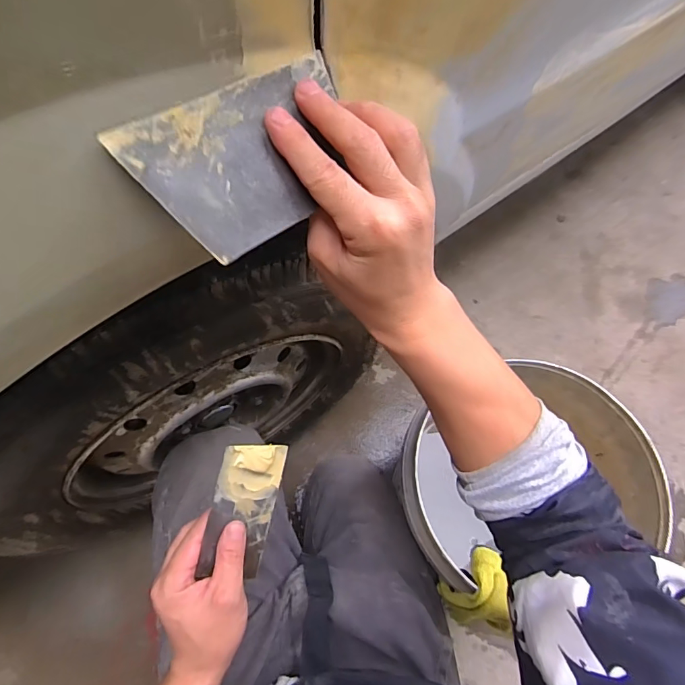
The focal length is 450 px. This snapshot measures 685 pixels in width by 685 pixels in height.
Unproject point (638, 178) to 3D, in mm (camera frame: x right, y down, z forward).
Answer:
(828, -459, 1253)

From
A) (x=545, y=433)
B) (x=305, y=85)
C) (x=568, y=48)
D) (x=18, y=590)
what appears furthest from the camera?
(x=18, y=590)

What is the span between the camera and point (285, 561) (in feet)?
1.81

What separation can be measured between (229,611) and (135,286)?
0.841 ft

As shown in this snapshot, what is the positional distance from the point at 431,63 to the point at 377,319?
183mm

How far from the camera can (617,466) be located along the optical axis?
2.052ft

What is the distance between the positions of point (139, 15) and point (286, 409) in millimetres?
646

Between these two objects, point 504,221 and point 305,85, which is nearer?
point 305,85

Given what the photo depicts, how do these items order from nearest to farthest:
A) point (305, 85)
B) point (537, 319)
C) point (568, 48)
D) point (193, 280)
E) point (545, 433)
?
point (305, 85)
point (545, 433)
point (193, 280)
point (568, 48)
point (537, 319)

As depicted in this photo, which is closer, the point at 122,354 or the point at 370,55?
the point at 370,55

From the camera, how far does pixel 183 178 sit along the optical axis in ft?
0.70

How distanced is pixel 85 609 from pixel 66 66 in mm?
868

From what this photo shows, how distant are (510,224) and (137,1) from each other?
1131 millimetres

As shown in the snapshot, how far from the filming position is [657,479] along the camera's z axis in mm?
538

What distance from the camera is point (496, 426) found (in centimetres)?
29.3

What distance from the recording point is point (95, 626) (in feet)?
2.44

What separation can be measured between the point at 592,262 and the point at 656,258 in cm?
16.6

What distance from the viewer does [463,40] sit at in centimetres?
31.0

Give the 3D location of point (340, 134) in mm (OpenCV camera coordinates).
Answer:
(-1, -106, 229)

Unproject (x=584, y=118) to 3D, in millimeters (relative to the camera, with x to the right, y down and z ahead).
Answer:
(301, -278, 557)

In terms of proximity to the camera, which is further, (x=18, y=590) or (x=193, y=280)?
(x=18, y=590)

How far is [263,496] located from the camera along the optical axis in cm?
40.2

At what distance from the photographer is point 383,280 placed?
0.25 metres
